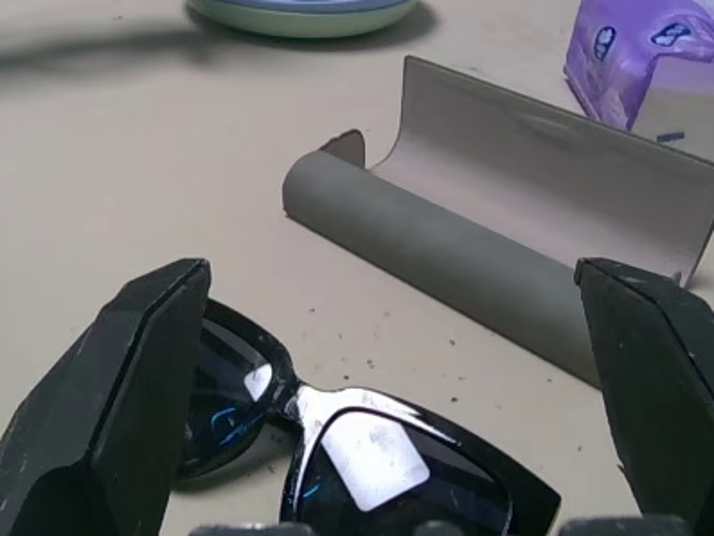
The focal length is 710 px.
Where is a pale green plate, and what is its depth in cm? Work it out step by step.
Position in the image: (290, 26)
Edges: (195, 10), (398, 19)
Apparent size = sqrt((398 - 195)^2 + (19 - 10)^2) = 203 px
Real size ≈ 14.2 cm
Depth = focal length * real size / apparent size = 710 * 14.2 / 203 = 49.7 cm
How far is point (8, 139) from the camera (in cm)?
34.3
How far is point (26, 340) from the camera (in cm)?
23.2
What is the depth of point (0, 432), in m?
0.201
